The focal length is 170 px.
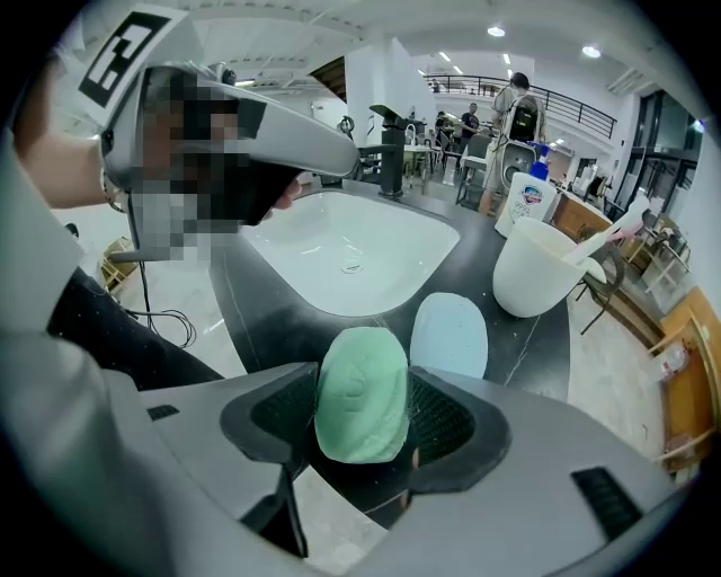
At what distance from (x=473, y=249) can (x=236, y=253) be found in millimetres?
385

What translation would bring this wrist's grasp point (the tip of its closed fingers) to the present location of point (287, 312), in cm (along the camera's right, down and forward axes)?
(-6.9, -2.2, 5.7)

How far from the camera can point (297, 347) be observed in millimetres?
136

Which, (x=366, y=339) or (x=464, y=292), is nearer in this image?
(x=366, y=339)

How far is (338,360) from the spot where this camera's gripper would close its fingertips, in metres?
0.02

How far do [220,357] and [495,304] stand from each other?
1.44 m

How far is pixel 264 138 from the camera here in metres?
0.06

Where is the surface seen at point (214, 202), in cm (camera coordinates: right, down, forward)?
(-10.4, -5.6, 9.1)

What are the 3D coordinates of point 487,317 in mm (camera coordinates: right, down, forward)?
(126, 35, 149)

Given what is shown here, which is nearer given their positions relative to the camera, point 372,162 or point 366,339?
point 366,339

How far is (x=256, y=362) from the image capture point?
0.13 m

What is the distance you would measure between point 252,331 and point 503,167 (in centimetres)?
202.2

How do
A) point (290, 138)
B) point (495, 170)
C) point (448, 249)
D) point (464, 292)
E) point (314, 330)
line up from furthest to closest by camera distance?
1. point (495, 170)
2. point (448, 249)
3. point (464, 292)
4. point (314, 330)
5. point (290, 138)

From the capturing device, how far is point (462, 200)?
2044mm

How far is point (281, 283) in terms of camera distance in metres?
0.19

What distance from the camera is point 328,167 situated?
89mm

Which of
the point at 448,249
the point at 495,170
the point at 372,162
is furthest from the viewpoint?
the point at 372,162

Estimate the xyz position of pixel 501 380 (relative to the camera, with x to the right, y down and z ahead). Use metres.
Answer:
(0.114, 0.080, 0.106)

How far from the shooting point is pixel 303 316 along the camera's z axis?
16.0cm

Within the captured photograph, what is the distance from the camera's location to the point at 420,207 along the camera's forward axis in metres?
0.34

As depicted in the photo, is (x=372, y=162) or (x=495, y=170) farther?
(x=372, y=162)

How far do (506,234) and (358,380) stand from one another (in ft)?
1.10

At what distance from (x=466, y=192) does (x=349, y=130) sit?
1.72 meters

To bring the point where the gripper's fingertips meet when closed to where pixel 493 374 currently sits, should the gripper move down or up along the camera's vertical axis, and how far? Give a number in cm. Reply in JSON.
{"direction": "down", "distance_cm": 2.3}

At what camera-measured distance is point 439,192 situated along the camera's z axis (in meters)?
2.31

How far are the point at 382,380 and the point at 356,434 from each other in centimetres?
3.1

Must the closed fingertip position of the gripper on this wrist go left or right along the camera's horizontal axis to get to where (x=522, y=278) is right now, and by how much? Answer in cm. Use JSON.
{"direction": "right", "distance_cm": 14.4}
